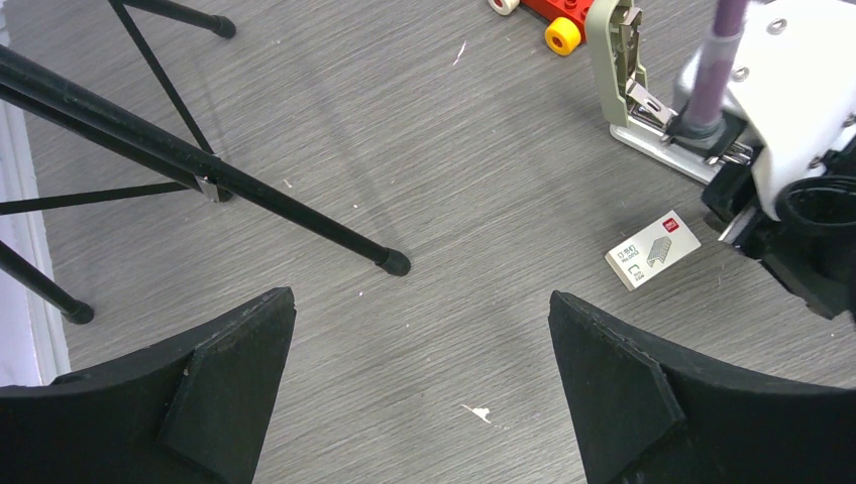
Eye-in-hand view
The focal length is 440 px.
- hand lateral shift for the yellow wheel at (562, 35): 11 cm right.
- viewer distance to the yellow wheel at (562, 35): 34 cm.
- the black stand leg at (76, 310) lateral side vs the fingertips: Left.
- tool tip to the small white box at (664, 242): 22 cm.
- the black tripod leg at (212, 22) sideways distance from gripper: 19 cm left.
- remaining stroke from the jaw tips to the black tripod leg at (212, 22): 32 cm.
